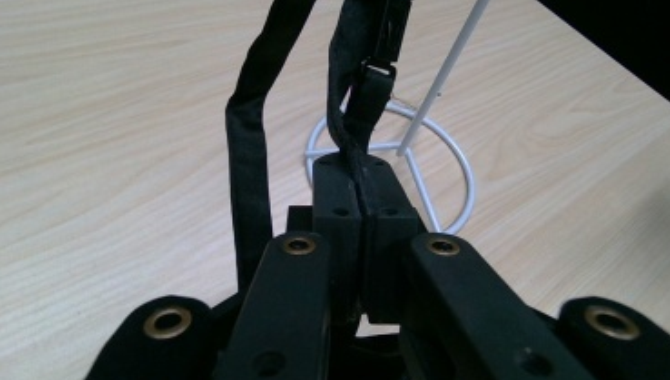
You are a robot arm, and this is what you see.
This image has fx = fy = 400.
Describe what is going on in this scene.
A black gripper with brass-coloured rings at its joints has its jaws closed on a black strap. Another length of black strap hangs to the left, and a white wire stand with a round base is behind the gripper on a light wood-grain surface.
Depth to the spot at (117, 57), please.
~320mm
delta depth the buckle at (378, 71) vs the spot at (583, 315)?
~57mm
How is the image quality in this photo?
The photo is somewhat soft and low in resolution, and the dark parts show little detail.
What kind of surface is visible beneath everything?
It is a light surface with a wood-grain pattern.
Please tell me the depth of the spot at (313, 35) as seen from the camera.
~389mm
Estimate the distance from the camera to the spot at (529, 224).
~316mm
